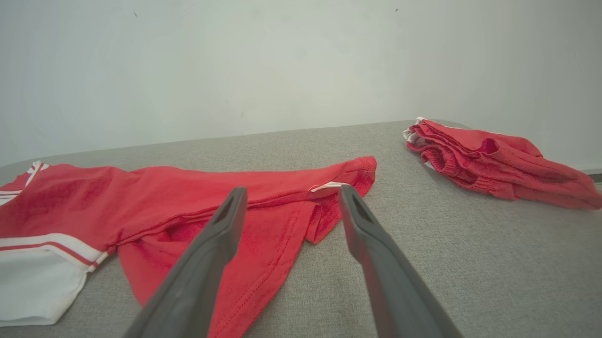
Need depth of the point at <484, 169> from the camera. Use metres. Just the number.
0.227
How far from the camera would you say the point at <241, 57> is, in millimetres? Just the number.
536
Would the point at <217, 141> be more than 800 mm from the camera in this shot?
no
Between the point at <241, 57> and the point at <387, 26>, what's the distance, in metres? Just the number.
0.343
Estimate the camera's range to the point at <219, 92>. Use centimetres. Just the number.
57.4
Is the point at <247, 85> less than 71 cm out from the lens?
yes
